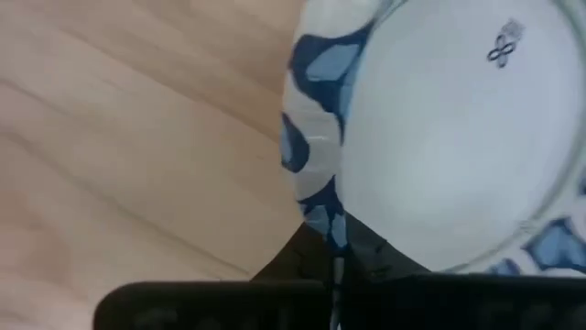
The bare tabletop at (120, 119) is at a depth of 123 mm.
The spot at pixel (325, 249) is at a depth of 74 mm.
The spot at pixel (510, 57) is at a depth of 130 mm.
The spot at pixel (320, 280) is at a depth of 59 mm.
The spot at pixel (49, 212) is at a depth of 129 mm.
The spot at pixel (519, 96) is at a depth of 136 mm.
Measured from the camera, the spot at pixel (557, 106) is 139 mm away.
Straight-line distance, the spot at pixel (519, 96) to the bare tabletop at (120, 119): 177 mm.
